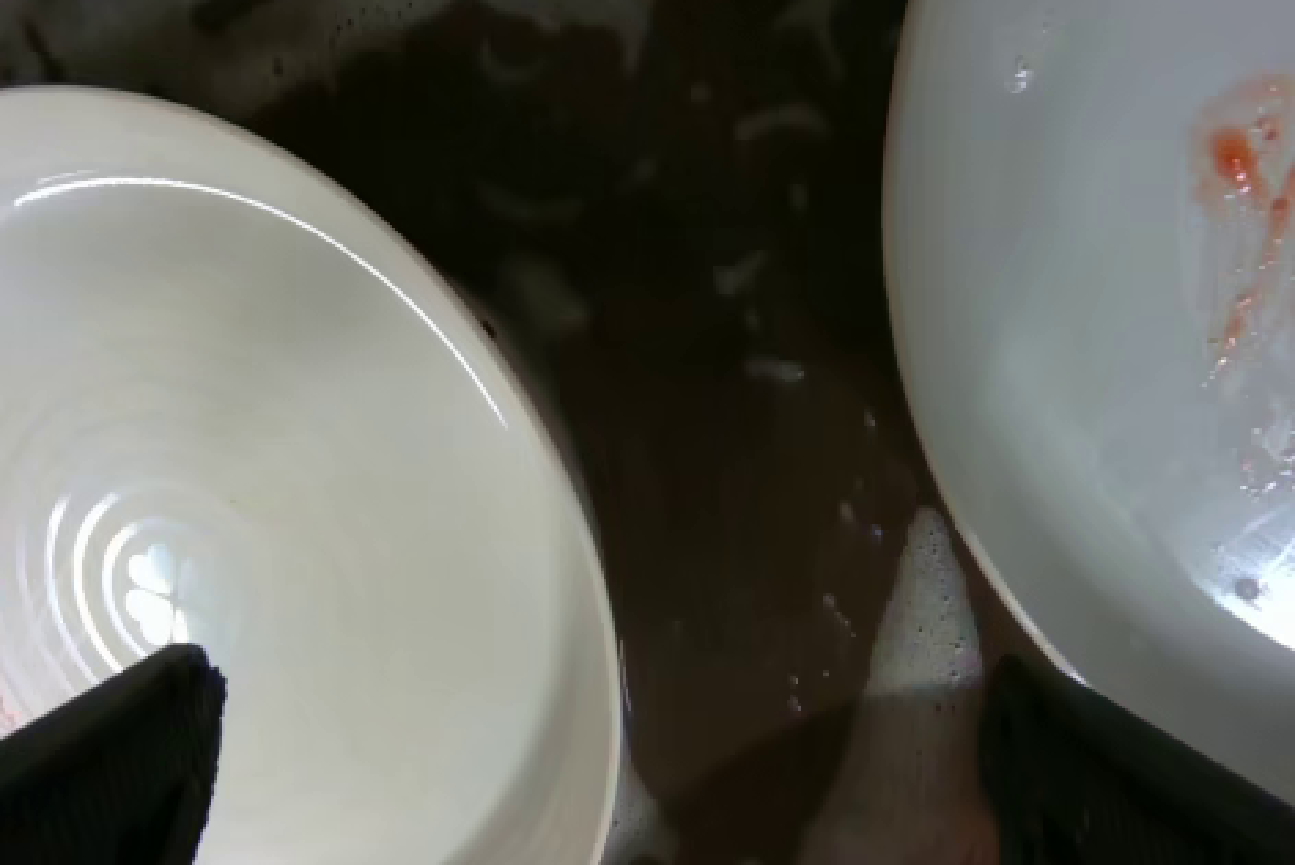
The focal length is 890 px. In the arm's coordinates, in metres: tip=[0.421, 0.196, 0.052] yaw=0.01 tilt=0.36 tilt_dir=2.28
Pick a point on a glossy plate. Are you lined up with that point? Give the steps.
Glossy plate: pixel (130, 421)
Going straight down, the gripper lands at: (674, 529)
Offset right in the image ≈ -0.105 m
Offset up in the image ≈ 0.012 m
Image right, in the arm's axes = (cos(yaw), sin(yaw)) = (cos(0.01), sin(0.01)) = (1.000, 0.010)
Image up, in the arm's axes = (-sin(yaw), cos(yaw)) = (-0.010, 1.000)
Move = offset right × image right + offset up × image up = -0.105 × (1.000, 0.010) + 0.012 × (-0.010, 1.000) = (-0.105, 0.011) m
New position = tip + move = (0.421, 0.196) + (-0.105, 0.011) = (0.316, 0.207) m
Length of the move = √((-0.105)² + 0.011²) = 0.106 m
Lined up (within 0.02 m)? 0.106 ≥ 0.02, so no
